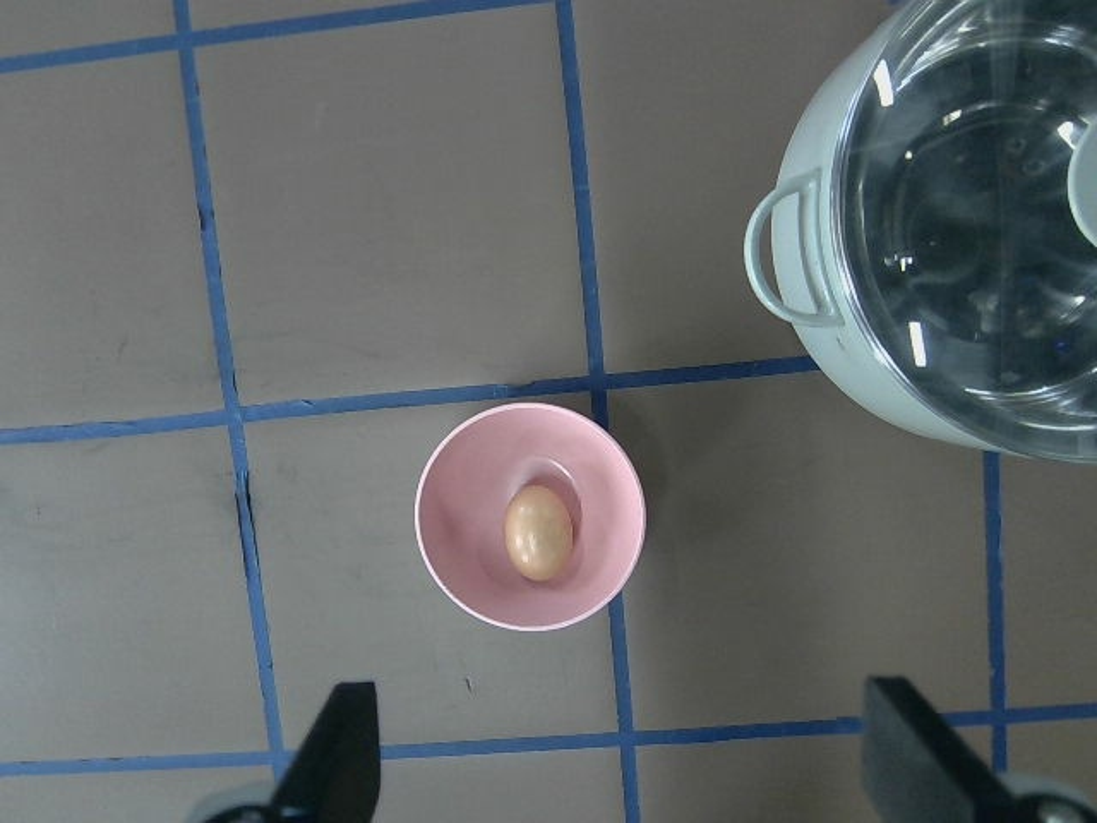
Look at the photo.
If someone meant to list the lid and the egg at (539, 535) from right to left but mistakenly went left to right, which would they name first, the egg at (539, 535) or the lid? the egg
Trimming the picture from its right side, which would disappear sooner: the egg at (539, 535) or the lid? the lid
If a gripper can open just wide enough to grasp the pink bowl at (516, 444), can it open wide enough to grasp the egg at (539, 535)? yes
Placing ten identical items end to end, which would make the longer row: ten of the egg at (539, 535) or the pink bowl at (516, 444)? the pink bowl
